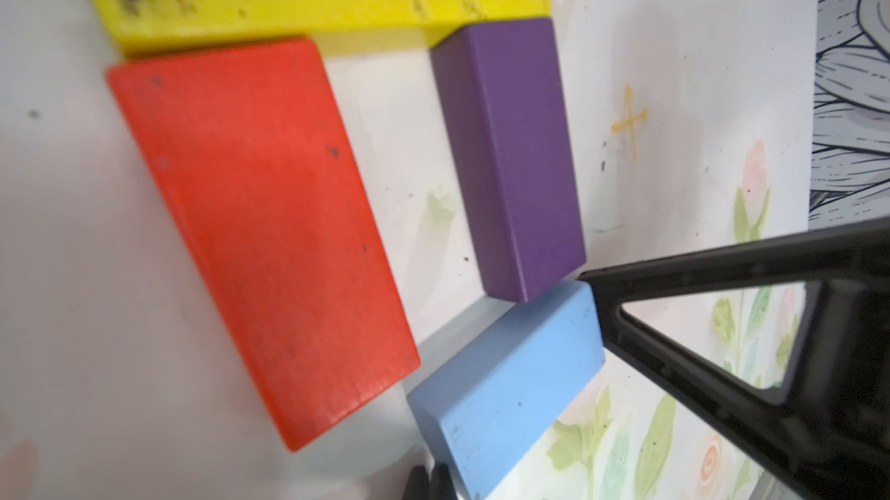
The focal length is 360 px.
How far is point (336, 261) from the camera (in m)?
0.064
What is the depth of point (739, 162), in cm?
20.0
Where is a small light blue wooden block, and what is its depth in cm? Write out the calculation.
Location: (500, 392)
Opposite edges: (480, 335), (553, 422)
Apparent span = √((553 - 480)² + (422 - 335)²) = 114 px
True span ≈ 3.0 cm
Distance = focal length · true span / apparent span = 360 · 3.0 / 114 = 9.5 cm
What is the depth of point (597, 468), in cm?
14.8
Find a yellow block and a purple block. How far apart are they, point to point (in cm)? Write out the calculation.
Yellow block: pixel (364, 12), depth ≈ 6.3 cm
Purple block: pixel (496, 63), depth ≈ 8.0 cm
Difference in the image plane ≈ 2.6 cm
Depth difference = 8.0 - 6.3 = 1.7 cm
Distance = √(difference in the image plane² + depth difference²) = √(2.6² + 1.7²) = 3.1 cm
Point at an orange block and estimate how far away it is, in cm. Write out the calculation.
Location: (234, 116)
Opposite edges: (196, 263), (362, 185)
Apparent span = √((362 - 196)² + (263 - 185)²) = 183 px
True span ≈ 2.8 cm
Distance = focal length · true span / apparent span = 360 · 2.8 / 183 = 5.5 cm
